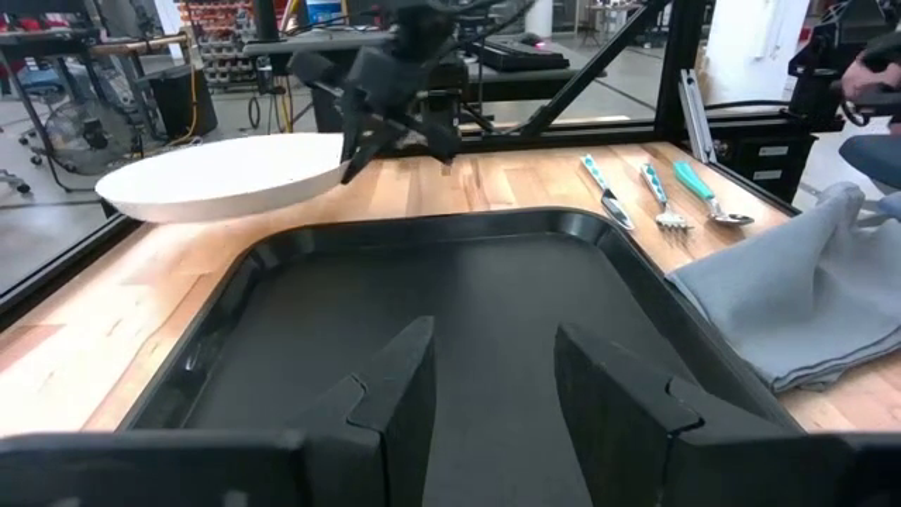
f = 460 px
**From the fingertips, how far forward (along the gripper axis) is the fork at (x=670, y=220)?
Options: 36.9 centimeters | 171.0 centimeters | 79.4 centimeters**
36.9 centimeters

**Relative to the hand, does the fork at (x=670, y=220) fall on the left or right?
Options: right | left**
right

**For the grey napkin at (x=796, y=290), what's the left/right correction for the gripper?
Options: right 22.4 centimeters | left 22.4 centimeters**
right 22.4 centimeters

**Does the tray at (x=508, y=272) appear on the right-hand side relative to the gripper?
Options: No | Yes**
Yes

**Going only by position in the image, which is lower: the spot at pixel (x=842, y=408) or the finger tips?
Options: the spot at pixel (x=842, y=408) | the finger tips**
the spot at pixel (x=842, y=408)

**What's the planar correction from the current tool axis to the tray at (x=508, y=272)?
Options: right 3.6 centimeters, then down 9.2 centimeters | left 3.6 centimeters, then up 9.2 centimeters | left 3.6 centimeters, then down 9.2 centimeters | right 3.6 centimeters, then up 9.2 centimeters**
right 3.6 centimeters, then down 9.2 centimeters

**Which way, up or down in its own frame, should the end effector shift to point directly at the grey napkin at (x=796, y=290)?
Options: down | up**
down

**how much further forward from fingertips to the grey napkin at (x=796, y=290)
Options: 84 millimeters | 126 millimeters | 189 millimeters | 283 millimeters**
189 millimeters

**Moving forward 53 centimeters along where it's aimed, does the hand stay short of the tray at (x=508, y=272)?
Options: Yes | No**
No

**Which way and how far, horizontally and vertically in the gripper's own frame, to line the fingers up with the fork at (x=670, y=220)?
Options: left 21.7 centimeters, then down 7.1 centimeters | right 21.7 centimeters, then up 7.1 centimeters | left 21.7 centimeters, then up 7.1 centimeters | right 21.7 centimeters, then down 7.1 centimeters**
right 21.7 centimeters, then down 7.1 centimeters

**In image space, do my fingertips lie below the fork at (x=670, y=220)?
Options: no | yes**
yes

